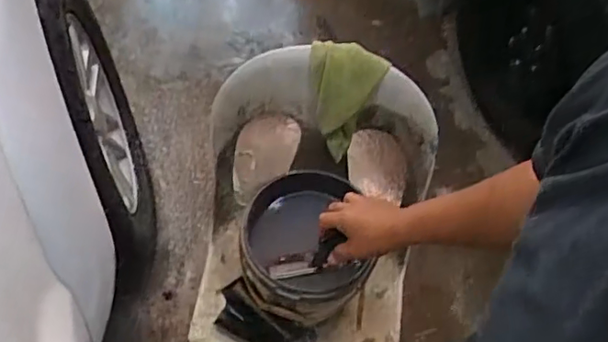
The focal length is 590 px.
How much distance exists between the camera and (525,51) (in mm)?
1379

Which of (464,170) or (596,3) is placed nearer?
(596,3)

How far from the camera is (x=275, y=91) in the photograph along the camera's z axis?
989 mm

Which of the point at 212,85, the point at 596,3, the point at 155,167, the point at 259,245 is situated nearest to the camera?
the point at 259,245

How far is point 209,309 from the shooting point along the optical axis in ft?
3.64

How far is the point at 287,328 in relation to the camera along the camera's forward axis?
3.474 ft

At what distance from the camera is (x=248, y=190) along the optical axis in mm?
1678

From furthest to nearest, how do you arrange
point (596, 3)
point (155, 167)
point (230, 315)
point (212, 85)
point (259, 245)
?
point (212, 85)
point (155, 167)
point (596, 3)
point (230, 315)
point (259, 245)

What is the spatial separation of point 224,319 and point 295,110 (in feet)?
1.35

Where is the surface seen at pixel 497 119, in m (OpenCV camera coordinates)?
(0.484, -0.128, 1.478)

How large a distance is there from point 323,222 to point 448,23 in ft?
3.34

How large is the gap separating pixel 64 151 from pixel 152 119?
92.4 centimetres

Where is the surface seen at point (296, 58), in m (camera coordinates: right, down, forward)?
(-0.012, -0.177, 0.928)

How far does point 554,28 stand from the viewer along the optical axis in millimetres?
1331

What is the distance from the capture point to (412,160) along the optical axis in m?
0.98

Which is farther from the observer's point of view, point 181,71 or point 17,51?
point 181,71

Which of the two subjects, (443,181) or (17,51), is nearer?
(17,51)

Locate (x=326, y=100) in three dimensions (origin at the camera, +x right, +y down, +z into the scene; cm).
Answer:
(3.5, -11.0, 92.3)

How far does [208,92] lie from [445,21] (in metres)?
0.73

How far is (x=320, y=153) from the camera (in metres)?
1.04

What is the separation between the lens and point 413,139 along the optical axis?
947 mm

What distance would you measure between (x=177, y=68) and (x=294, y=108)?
901 millimetres

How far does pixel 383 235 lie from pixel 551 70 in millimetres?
886
